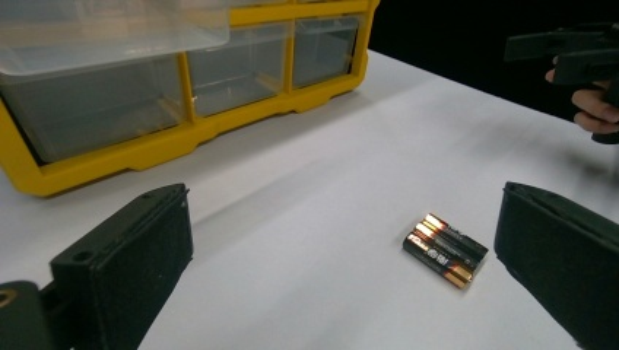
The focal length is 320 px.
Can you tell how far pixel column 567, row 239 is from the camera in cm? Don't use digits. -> seven centimetres
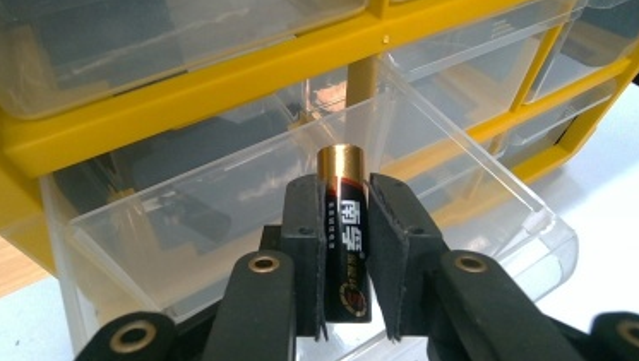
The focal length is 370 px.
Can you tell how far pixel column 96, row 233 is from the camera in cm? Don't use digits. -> eleven centimetres
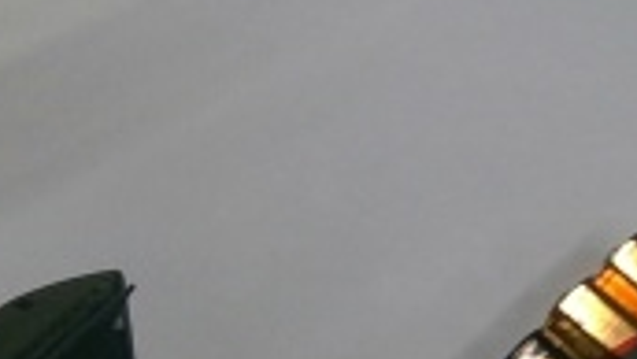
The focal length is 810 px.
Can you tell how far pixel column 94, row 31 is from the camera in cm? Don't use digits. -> nineteen centimetres
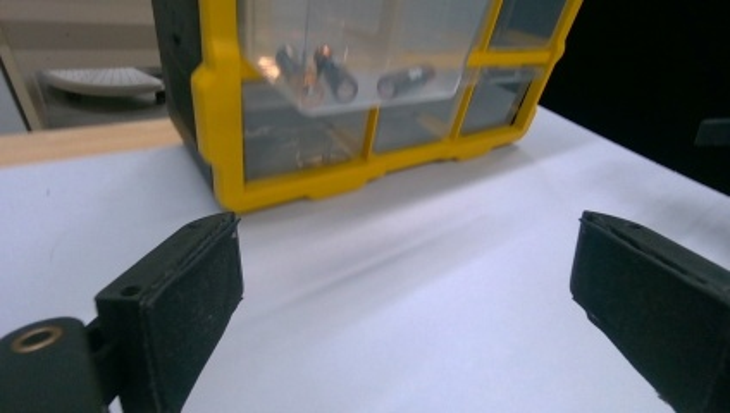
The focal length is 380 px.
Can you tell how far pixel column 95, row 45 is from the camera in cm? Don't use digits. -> one hundred five centimetres
